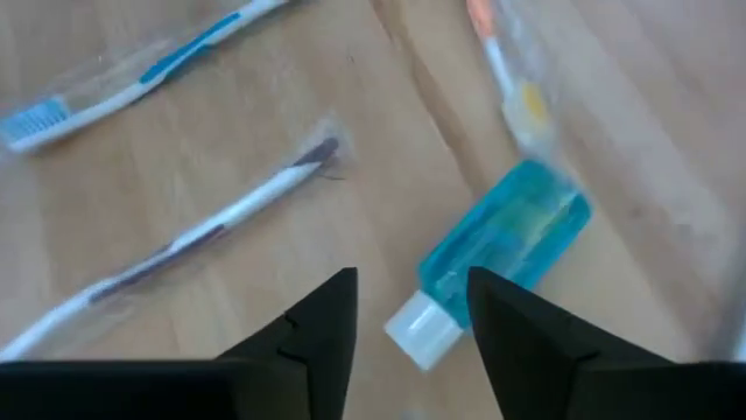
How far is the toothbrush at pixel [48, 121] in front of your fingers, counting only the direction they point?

I'd say 82 mm.

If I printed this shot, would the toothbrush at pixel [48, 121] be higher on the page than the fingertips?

Yes.

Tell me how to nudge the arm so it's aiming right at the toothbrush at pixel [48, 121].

164 mm left and 36 mm up, roughly.

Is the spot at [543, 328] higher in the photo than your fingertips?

No.

